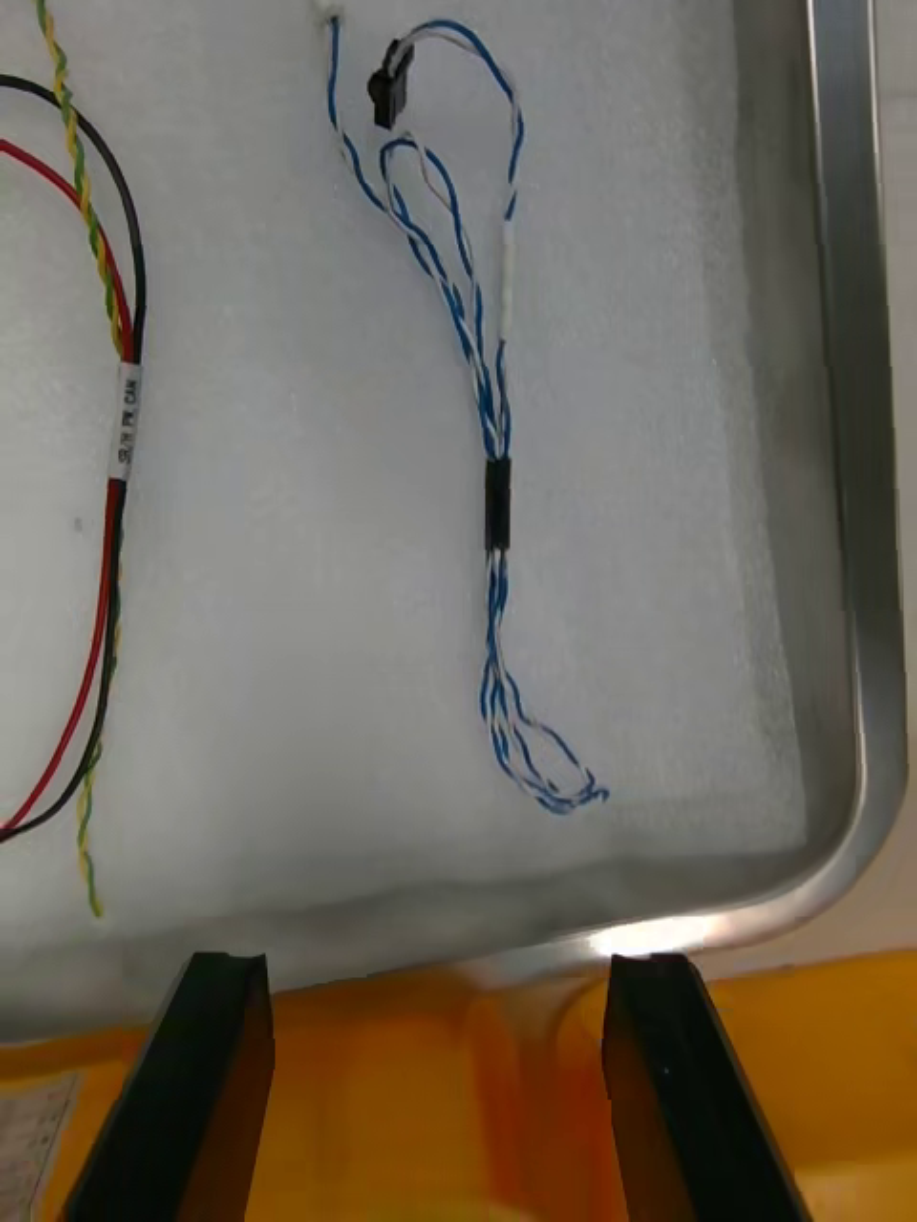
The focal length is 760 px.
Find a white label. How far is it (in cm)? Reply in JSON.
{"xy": [128, 379], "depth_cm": 15.7}
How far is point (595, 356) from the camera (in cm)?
16.0
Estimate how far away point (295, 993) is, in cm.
17.3
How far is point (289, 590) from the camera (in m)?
0.172
